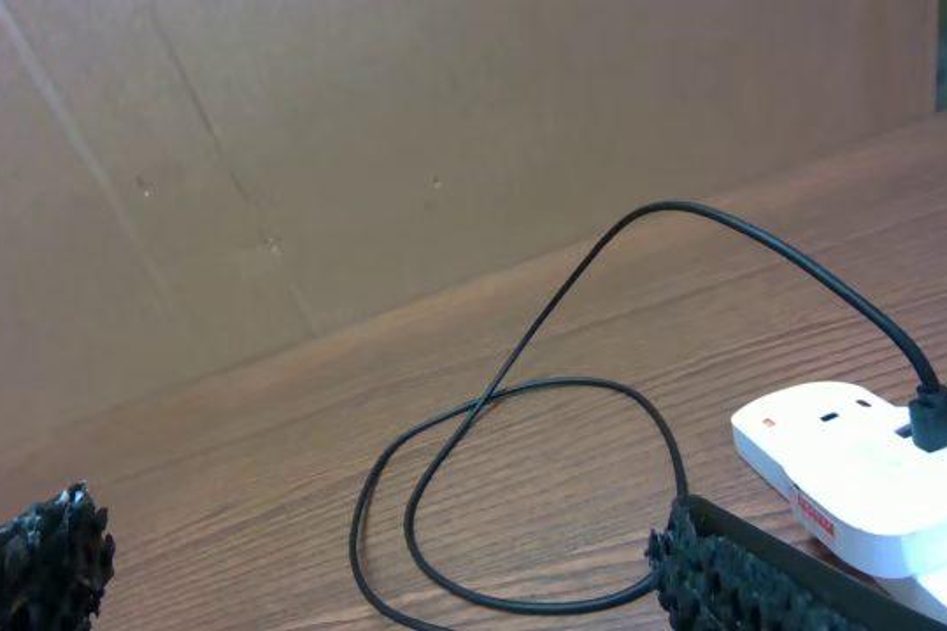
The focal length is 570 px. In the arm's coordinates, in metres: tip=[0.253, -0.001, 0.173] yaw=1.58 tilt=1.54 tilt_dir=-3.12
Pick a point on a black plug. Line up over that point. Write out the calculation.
Black plug: at (935, 404)
Spot straight below the gripper: below the image
Offset right in the image ≈ 0.160 m
Offset up in the image ≈ 0.096 m
Image right, in the arm's axes = (cos(yaw), sin(yaw)) = (cos(1.58), sin(1.58)) = (-0.009, 1.000)
Image up, in the arm's axes = (-sin(yaw), cos(yaw)) = (-1.000, -0.009)
Move = offset right * image right + offset up * image up = 0.160 * (-0.009, 1.000) + 0.096 * (-1.000, -0.009) = (-0.097, 0.159) m
Goal = tip + move = (0.253, -0.001) + (-0.097, 0.159) = (0.156, 0.158) m
Length of the move = sqrt((-0.097)^2 + 0.159^2) = 0.186 m
Lined up to begin with (within 0.02 m)? 0.186 >= 0.02, so no
